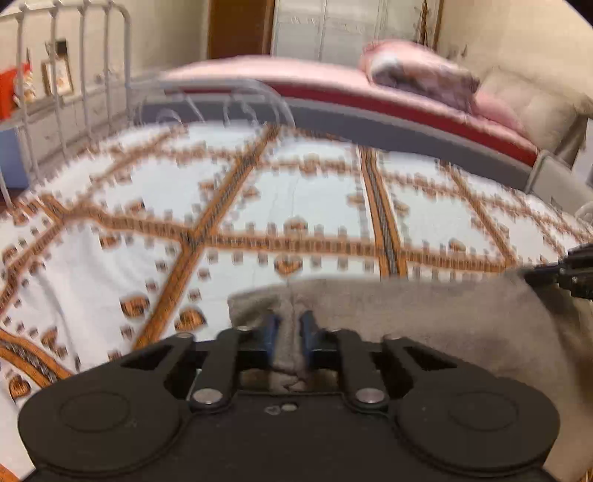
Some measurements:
(1) Any idea how far the bed at pixel column 304, row 200 is from the point at pixel column 426, row 318?
Solution: distance from the bed at pixel column 304, row 200 to the point at pixel column 426, row 318 is roughly 8.1 in
(2) Checking: how far is the bed at pixel column 304, row 200 from my camera right now?
Solution: From the lens, the bed at pixel column 304, row 200 is about 13.0 in away.
(3) In terms of distance from the camera, by what margin does the surface at column 272, row 276 exceed the point at pixel column 426, row 318?
Solution: Relative to the camera, the surface at column 272, row 276 is deeper than the point at pixel column 426, row 318 by 2.3 in.
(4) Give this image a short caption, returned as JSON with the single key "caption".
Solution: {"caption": "A black gripper over a grey-brown cloth on a bed with a patterned sheet"}
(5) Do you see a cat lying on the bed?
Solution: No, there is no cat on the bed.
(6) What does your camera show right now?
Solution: Your black gripper is in front of a grey-brown cloth on a bed with a white sheet patterned in orange-brown bands and hearts, and another bed with pink and red bedding is behind it.
